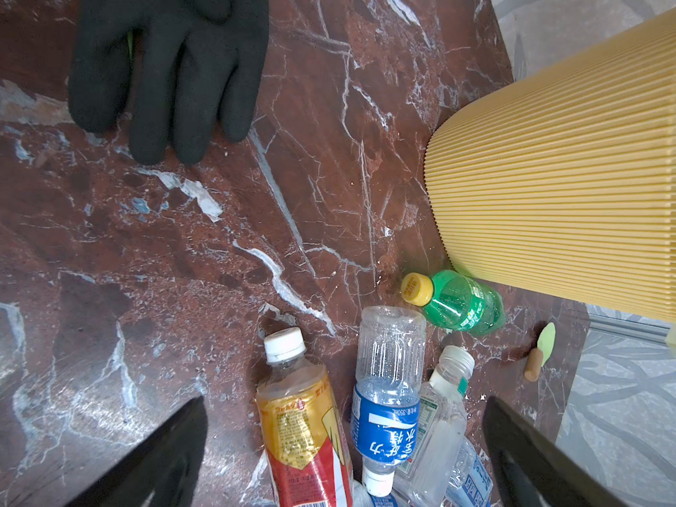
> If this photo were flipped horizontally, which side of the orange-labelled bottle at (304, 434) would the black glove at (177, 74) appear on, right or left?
right
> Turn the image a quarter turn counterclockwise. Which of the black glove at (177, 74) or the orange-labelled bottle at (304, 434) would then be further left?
the black glove
